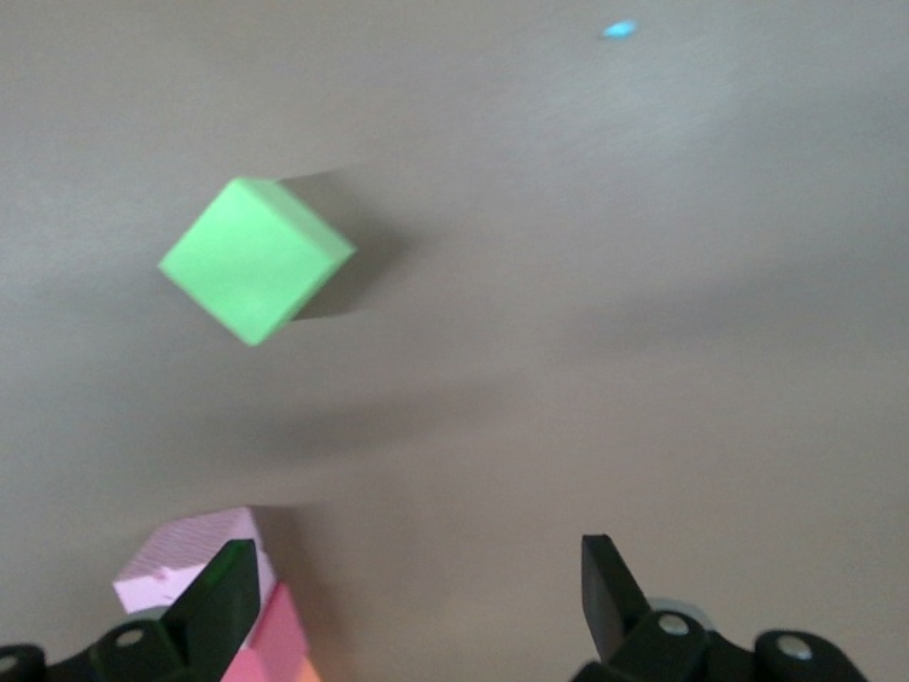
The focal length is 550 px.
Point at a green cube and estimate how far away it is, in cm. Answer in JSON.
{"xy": [257, 255], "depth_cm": 25.9}
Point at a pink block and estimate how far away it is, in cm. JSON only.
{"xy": [276, 654], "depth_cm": 34.7}
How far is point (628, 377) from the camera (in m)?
0.342
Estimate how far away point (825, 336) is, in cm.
33.5
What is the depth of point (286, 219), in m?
0.259
